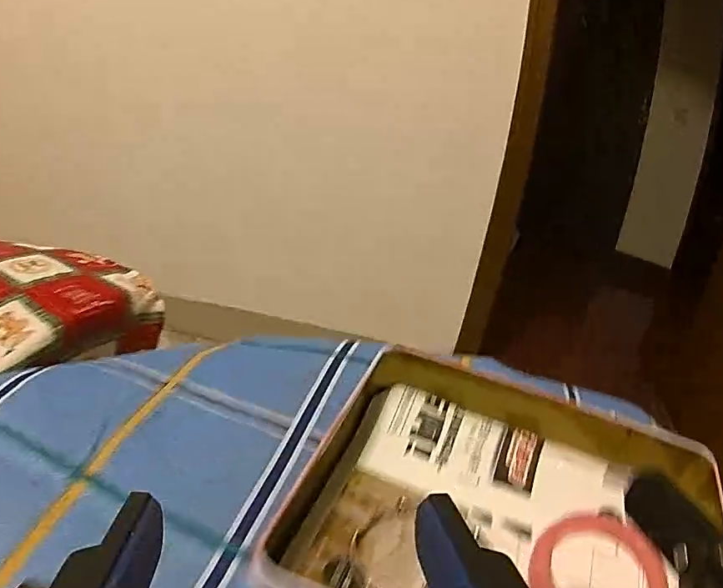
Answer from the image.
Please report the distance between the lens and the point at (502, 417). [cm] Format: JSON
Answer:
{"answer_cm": 26.6}
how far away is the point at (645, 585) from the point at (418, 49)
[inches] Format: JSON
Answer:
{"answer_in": 44.2}
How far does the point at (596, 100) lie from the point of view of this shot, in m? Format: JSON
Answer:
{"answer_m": 2.425}
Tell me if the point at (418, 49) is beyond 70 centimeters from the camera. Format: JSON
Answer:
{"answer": true}
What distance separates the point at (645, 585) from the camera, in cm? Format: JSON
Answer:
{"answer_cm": 19.6}
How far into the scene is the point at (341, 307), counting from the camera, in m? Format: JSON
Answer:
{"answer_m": 1.370}
